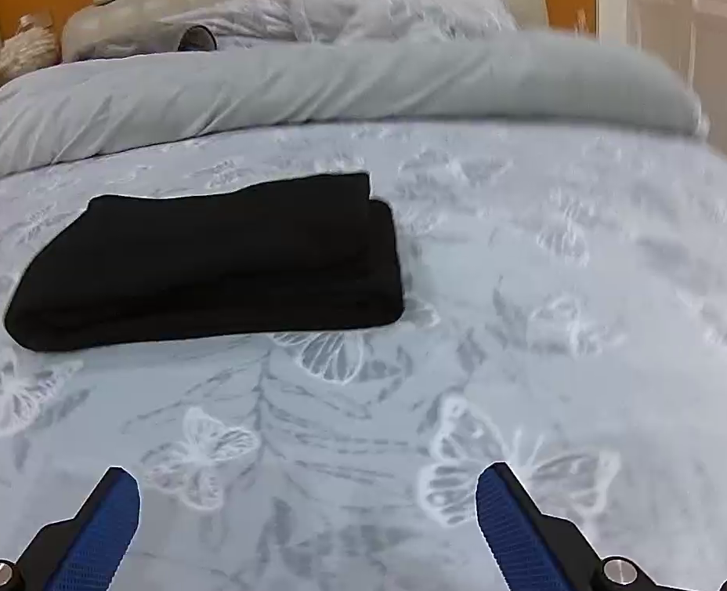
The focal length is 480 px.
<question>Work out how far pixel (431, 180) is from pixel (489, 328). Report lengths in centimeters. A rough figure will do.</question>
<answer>29 cm</answer>
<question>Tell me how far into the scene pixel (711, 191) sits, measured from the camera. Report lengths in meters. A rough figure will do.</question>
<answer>0.58 m</answer>
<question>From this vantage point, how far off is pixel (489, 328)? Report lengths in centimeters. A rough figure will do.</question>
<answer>34 cm</answer>
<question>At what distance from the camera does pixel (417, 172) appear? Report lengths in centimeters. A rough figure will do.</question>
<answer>60 cm</answer>
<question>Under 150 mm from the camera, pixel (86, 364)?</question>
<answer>No</answer>
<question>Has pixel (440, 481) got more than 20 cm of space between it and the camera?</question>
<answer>Yes</answer>
